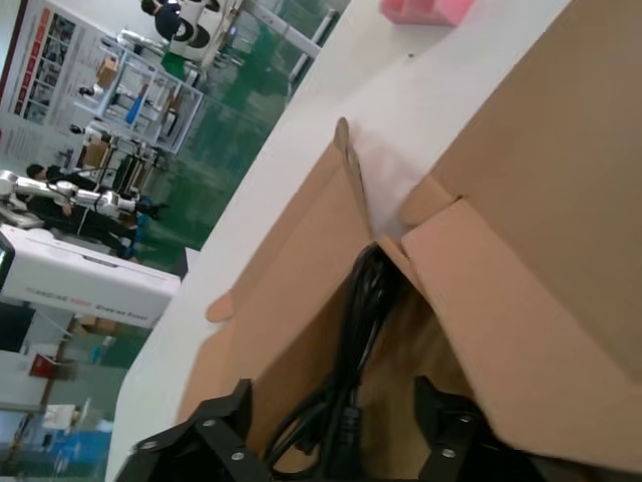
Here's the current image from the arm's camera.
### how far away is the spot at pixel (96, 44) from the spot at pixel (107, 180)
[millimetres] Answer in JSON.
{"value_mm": 1890}

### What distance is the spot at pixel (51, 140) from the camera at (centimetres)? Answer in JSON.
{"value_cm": 574.6}

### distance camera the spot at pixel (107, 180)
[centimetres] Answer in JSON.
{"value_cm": 595.7}

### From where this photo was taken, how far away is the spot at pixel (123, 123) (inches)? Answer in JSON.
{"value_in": 223.4}

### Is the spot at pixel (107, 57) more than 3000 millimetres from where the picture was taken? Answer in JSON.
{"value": true}

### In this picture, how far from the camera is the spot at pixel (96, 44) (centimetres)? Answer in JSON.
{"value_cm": 542.1}

